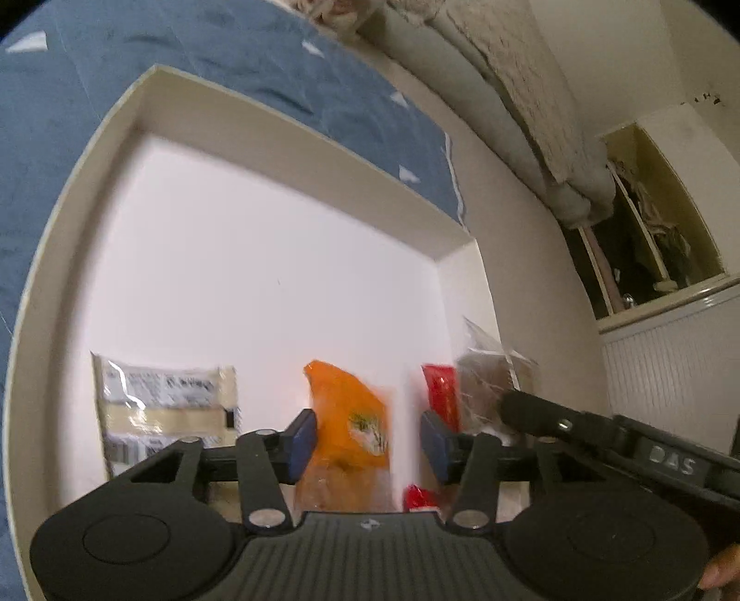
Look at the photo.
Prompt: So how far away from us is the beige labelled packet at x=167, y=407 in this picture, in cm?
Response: approximately 12.9 centimeters

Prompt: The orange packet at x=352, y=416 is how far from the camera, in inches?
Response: approximately 5.7 inches

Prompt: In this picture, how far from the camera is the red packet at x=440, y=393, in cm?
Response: approximately 26.8 centimeters

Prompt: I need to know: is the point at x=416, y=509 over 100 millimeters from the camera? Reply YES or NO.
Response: YES

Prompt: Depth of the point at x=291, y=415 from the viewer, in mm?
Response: approximately 185 millimeters

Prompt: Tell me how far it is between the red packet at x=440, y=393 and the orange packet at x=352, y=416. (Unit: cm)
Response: approximately 13.9 centimeters

